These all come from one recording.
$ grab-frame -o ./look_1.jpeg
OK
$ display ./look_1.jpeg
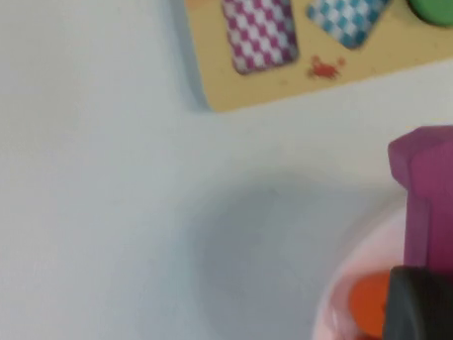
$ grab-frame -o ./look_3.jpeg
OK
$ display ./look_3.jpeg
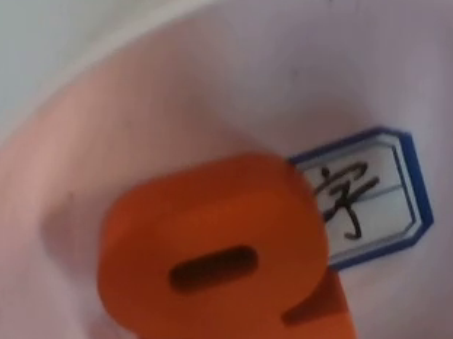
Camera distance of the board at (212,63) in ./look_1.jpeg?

22.3 centimetres

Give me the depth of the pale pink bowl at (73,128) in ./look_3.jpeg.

12.7 centimetres

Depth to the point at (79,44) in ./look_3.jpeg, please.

12.9 centimetres

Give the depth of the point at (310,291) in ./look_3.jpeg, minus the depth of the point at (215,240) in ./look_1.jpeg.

-11.0 centimetres

